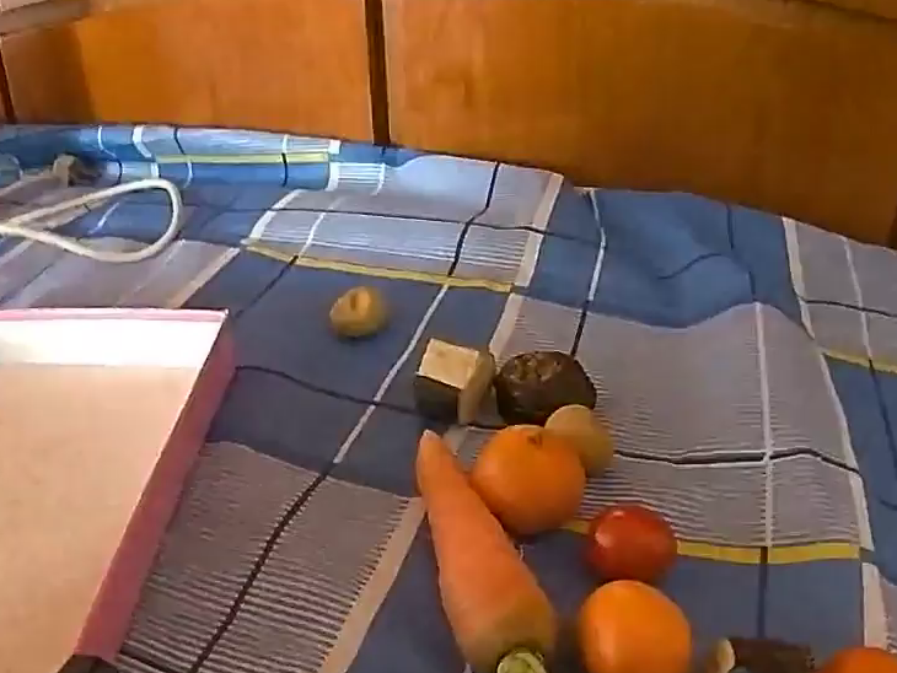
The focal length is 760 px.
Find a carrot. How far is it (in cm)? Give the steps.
Location: (481, 567)
Opposite edges: (442, 600), (518, 556)
Apparent size = √((518 − 442)² + (600 − 556)²) = 88 px
Physical size ≈ 2.7 cm
Depth = focal length × physical size ÷ apparent size = 760 × 2.7 ÷ 88 = 23.3 cm
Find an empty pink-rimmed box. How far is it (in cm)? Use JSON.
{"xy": [180, 445], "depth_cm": 27.2}
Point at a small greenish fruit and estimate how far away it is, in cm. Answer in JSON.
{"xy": [360, 312], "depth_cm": 34.9}
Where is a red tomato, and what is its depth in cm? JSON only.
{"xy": [630, 545], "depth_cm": 23.8}
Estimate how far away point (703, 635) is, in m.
0.23
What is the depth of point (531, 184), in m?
0.44
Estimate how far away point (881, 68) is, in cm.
38.0
